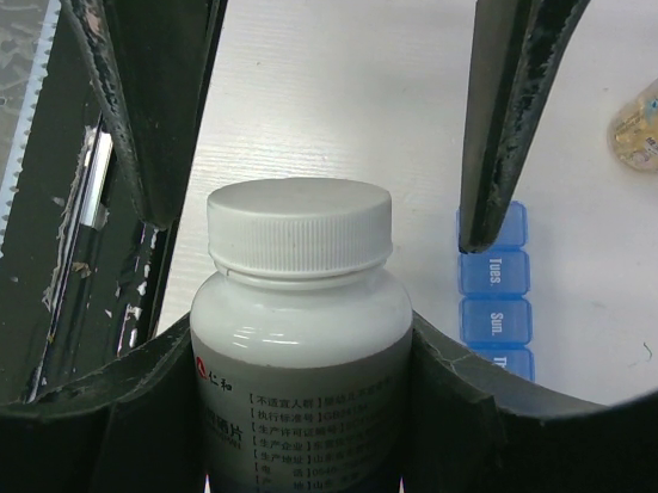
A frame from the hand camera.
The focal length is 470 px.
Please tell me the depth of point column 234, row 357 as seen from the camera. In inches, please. 3.3 in.
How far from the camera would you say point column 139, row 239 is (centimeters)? 31.8 cm.
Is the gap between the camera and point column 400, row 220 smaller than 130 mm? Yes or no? No.
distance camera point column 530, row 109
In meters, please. 0.079 m.
